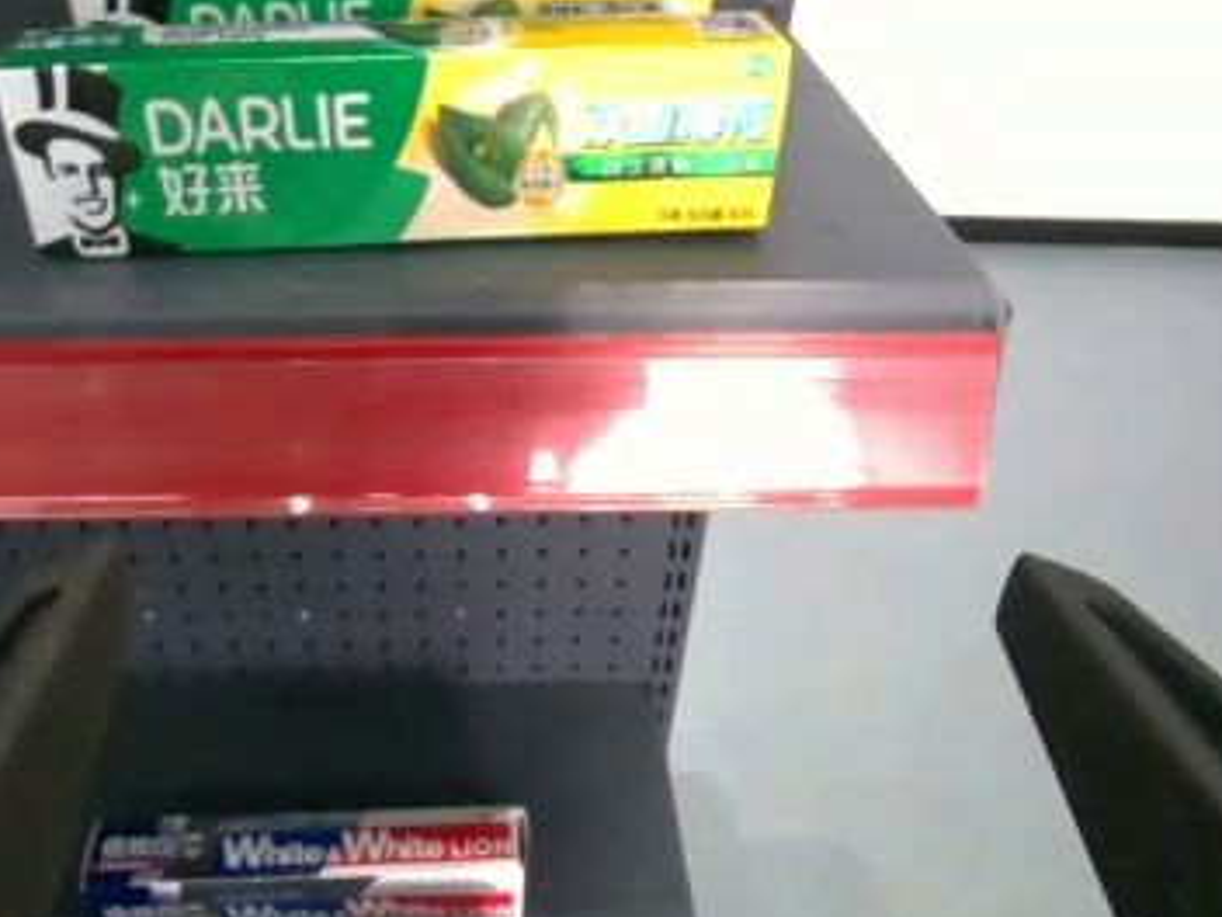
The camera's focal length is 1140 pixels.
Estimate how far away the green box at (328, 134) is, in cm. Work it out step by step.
Actual size ≈ 18.6 cm
Edge pixels: (9, 140), (787, 127)
Size in pixels = √((787 - 9)² + (140 - 127)²) = 778 px
Distance = focal length · actual size / size in pixels = 1140 · 18.6 / 778 = 27.3 cm
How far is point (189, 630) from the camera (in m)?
0.696
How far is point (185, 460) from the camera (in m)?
0.264
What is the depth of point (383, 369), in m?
0.258
